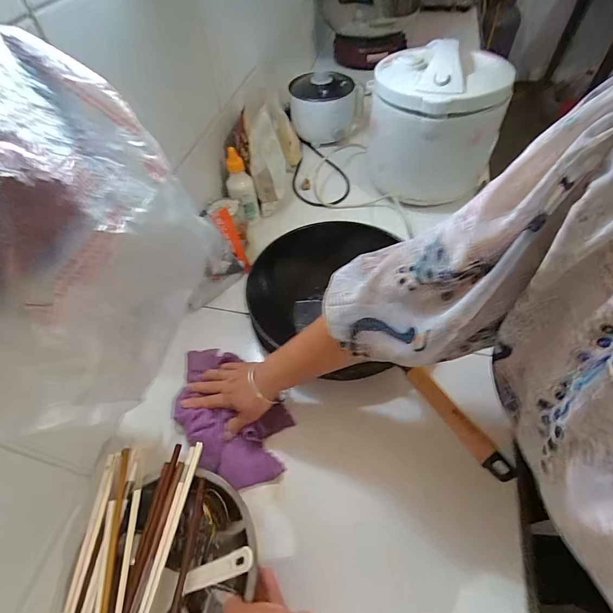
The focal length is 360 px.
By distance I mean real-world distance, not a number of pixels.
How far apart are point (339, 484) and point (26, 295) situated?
0.464m

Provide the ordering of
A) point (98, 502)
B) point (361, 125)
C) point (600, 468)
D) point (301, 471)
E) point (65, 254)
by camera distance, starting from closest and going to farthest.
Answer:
point (65, 254), point (600, 468), point (98, 502), point (301, 471), point (361, 125)

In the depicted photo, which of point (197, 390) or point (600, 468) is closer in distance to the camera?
point (600, 468)

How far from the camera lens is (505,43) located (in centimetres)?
201.1

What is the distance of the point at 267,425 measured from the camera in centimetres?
53.9

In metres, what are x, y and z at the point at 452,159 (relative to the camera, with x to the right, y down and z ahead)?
(0.294, -0.297, 0.727)

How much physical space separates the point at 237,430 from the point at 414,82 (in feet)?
2.129

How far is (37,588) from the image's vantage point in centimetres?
45.5

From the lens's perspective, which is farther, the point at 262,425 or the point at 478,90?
the point at 478,90

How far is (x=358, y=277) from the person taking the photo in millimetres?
454

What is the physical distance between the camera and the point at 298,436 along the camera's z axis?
54.8 centimetres

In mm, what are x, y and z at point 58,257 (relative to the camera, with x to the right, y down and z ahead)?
(-150, -30, 218)

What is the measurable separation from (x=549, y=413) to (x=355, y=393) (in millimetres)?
323

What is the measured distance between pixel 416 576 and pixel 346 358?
0.288m

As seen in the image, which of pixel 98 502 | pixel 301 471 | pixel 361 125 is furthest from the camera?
pixel 361 125

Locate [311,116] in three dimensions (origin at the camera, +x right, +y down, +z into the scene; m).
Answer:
(0.013, -0.464, 0.882)

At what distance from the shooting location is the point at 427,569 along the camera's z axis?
460 millimetres

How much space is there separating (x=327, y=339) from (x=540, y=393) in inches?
8.87

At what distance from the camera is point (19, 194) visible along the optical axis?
20.3cm

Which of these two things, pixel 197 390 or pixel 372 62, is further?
pixel 372 62

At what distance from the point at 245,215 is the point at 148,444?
0.474 m

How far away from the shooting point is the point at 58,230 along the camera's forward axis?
0.715ft

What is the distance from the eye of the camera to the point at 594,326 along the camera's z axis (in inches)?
9.34
